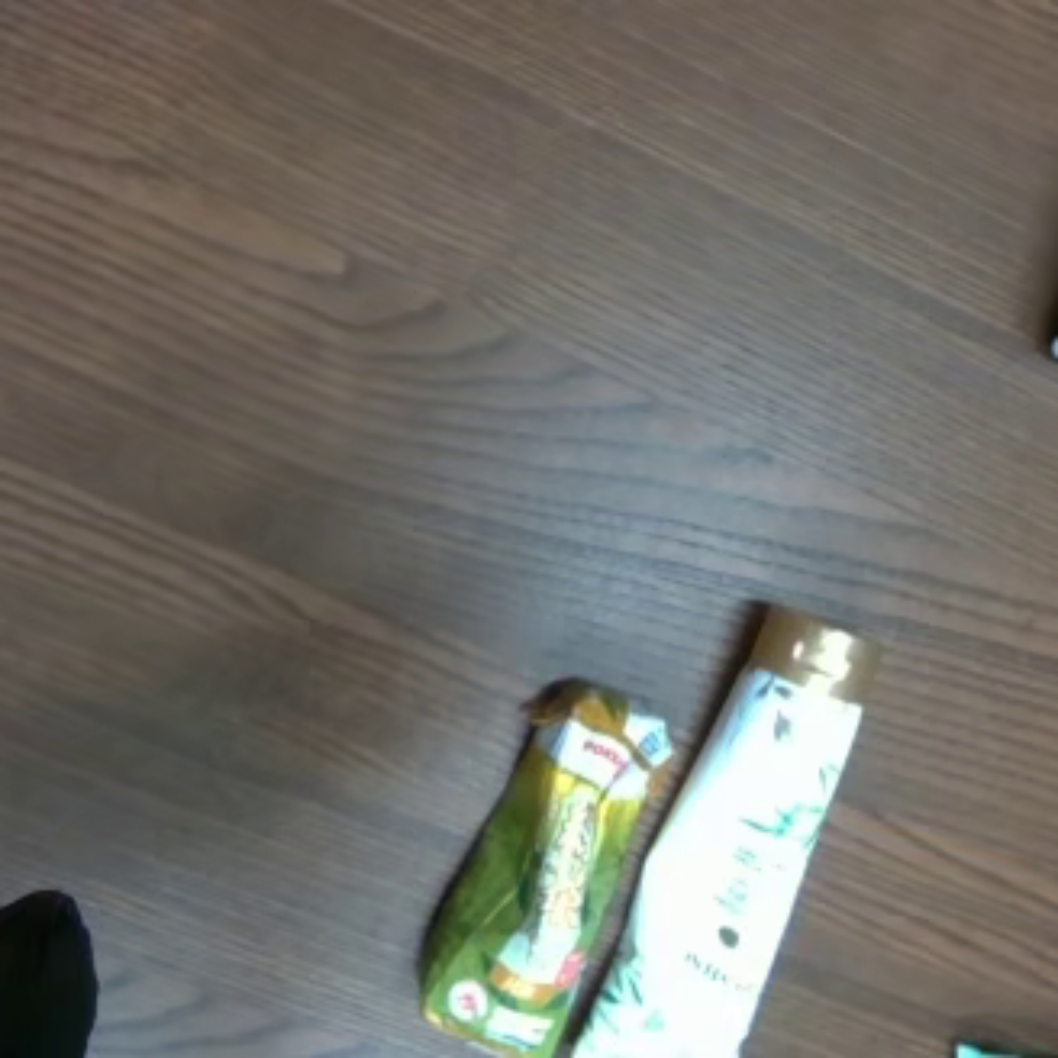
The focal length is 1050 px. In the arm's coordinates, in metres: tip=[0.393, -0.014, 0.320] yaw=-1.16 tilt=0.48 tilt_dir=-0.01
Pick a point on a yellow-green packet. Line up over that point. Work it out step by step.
Yellow-green packet: at (524, 914)
Spot straight below the gripper: (449, 654)
Gap right in the image ≈ 0.025 m
Gap up in the image ≈ -0.090 m
Image right, in the arm's axes = (cos(yaw), sin(yaw)) = (cos(-1.16), sin(-1.16)) = (0.399, -0.917)
Image up, in the arm's axes = (-sin(yaw), cos(yaw)) = (0.917, 0.399)
Move = gap right × image right + gap up × image up = 0.025 × (0.399, -0.917) + (-0.090) × (0.917, 0.399) = (-0.073, -0.059) m
New position = tip + move = (0.393, -0.014) + (-0.073, -0.059) = (0.320, -0.073) m
Length of the move = √((-0.073)² + (-0.059)²) = 0.094 m
Lined up before moving (within 0.02 m)? 0.094 ≥ 0.02, so no
